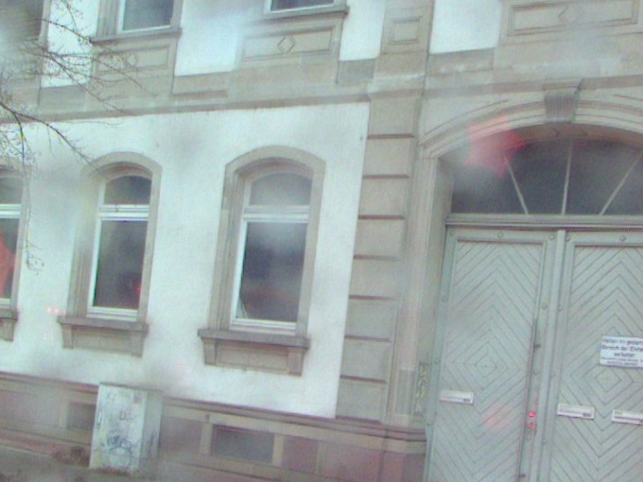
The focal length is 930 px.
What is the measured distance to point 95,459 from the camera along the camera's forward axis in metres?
11.2

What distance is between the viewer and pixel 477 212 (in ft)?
33.5

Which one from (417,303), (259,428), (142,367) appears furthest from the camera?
(142,367)

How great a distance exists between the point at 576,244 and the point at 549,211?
46cm

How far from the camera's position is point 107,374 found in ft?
39.2

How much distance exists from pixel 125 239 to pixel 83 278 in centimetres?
75

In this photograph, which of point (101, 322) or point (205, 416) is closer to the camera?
point (205, 416)

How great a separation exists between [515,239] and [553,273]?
0.53 meters

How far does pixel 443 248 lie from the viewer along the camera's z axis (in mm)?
10349

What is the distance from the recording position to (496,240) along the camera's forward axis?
10079mm

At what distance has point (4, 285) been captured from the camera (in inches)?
506

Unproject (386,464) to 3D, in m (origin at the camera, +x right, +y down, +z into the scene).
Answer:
(0.69, 2.27, 9.69)

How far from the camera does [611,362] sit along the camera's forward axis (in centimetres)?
923

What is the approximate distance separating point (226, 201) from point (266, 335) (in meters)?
1.65

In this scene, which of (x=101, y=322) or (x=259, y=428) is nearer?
(x=259, y=428)

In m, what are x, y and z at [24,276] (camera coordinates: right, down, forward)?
(-4.14, 0.48, 12.98)

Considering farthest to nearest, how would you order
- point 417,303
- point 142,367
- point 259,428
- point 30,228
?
point 30,228, point 142,367, point 259,428, point 417,303

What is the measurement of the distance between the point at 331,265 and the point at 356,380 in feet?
4.29

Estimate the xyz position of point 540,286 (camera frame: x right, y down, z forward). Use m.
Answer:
(2.25, 0.47, 9.74)

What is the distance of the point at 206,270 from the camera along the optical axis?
37.5 feet

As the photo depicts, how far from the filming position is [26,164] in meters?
13.3

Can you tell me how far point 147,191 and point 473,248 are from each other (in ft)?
15.2

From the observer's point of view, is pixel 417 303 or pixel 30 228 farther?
pixel 30 228
